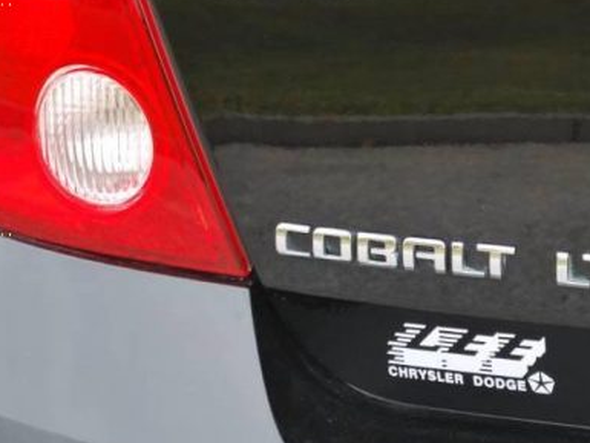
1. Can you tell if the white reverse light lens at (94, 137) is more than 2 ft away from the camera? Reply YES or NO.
YES.
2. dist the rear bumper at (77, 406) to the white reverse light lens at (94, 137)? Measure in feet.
0.6
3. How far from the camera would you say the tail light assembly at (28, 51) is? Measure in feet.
5.5
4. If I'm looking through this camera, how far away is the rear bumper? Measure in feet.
5.4
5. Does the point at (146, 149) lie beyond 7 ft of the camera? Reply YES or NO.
NO.
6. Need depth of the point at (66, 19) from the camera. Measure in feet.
5.4
